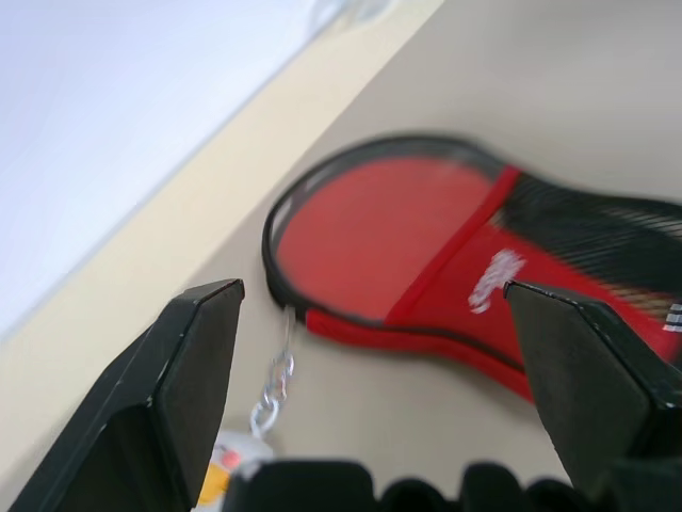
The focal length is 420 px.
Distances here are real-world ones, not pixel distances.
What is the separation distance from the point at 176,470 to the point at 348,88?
0.471m

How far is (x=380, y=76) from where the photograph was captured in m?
0.452

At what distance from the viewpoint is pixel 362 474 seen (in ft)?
0.181

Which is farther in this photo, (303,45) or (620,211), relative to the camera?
(303,45)

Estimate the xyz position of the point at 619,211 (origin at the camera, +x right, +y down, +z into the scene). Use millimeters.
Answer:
(144, -24, 214)

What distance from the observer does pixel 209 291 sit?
0.086 meters

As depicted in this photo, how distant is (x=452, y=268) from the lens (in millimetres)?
244

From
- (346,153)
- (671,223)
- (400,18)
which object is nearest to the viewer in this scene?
(671,223)

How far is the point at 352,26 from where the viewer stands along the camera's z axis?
60.1cm

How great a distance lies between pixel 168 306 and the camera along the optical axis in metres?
0.077

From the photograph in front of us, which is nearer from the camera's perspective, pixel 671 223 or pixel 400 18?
pixel 671 223

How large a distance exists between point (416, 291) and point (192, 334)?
0.189 metres

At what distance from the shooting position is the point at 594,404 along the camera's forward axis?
0.070 m

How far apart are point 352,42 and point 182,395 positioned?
1.943 feet

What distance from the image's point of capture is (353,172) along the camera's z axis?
13.44 inches

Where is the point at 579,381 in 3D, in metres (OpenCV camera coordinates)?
(0.042, 0.022, 0.073)

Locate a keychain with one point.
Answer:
[266,401]

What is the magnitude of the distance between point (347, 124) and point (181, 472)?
38.9 centimetres
